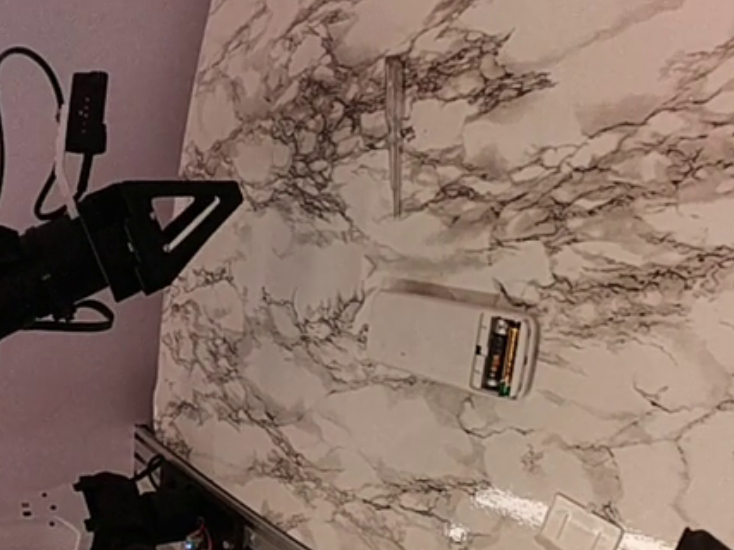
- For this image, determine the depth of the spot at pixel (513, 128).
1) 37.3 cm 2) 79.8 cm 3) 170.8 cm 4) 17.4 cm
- 1)
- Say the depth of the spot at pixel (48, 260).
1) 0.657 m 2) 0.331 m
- 2)
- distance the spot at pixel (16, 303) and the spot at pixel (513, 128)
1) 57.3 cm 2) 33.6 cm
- 2)
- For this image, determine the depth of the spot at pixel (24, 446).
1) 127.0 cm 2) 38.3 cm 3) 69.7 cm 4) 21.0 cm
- 3)
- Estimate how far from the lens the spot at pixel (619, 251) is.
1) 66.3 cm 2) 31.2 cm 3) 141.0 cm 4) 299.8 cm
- 2)
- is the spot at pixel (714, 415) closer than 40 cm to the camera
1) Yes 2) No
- 1)
